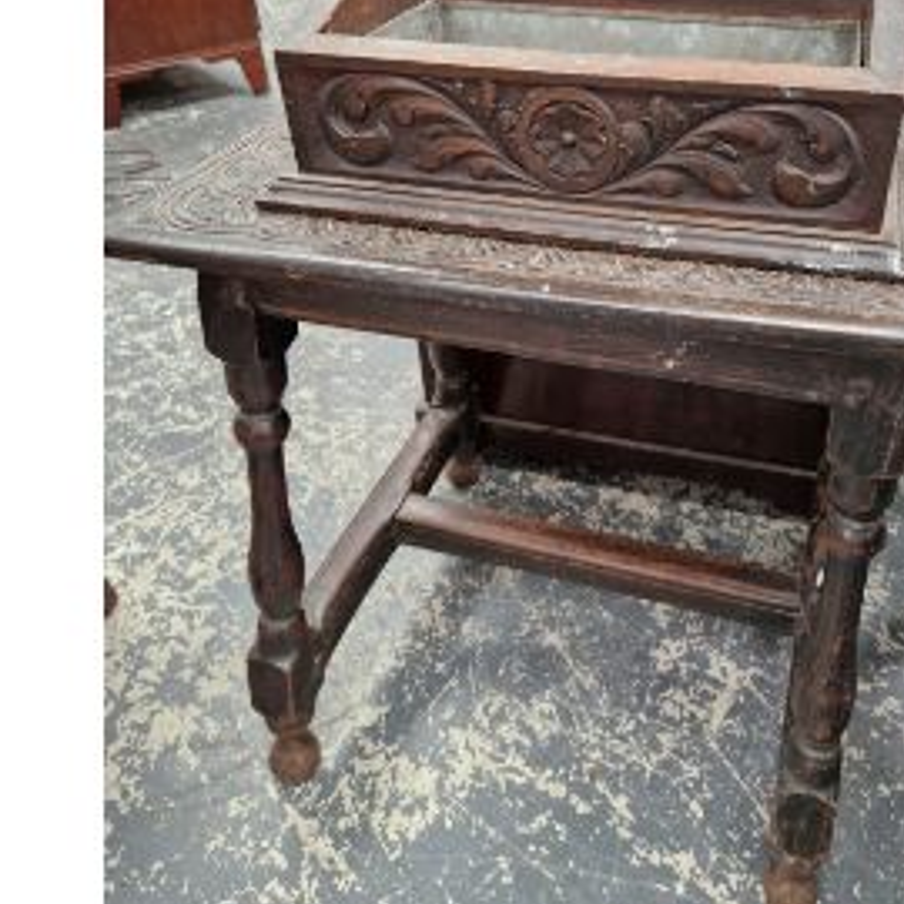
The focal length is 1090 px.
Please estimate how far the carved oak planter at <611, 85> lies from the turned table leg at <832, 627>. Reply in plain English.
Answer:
approx 469 millimetres
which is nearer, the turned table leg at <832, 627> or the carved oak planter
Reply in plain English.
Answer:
The carved oak planter is closest.
